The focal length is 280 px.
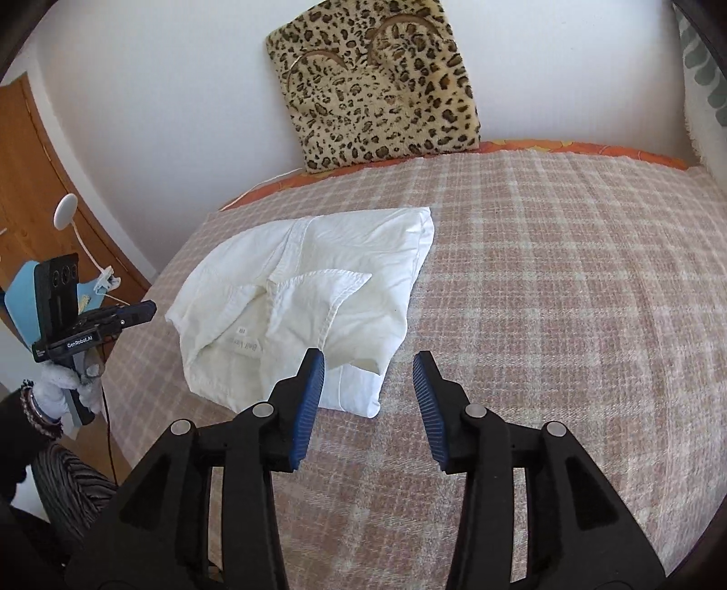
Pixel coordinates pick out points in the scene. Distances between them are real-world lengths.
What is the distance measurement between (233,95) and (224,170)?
0.257 meters

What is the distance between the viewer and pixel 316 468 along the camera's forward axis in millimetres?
193

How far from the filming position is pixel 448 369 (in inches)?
8.39

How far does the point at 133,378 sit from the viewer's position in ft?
1.219

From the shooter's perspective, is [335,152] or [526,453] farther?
[335,152]

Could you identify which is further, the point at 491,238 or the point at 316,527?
the point at 491,238

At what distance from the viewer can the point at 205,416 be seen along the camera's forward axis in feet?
0.894

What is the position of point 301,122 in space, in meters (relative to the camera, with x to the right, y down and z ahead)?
(-0.134, -0.355, 0.519)

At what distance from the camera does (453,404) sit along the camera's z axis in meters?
0.083

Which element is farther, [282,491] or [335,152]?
[335,152]

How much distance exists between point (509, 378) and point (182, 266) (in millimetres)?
622

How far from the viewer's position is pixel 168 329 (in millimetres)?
407

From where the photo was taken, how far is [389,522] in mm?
151

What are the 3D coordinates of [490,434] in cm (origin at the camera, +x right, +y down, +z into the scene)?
(3.6, 4.1, 6.6)

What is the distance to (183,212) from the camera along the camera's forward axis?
922 mm

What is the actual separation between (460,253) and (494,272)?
0.044 meters

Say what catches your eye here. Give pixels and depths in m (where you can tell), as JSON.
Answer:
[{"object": "leopard-print cushion", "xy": [376, 86], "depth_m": 0.415}, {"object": "wooden door", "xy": [41, 191]}]

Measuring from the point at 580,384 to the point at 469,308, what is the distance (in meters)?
0.122
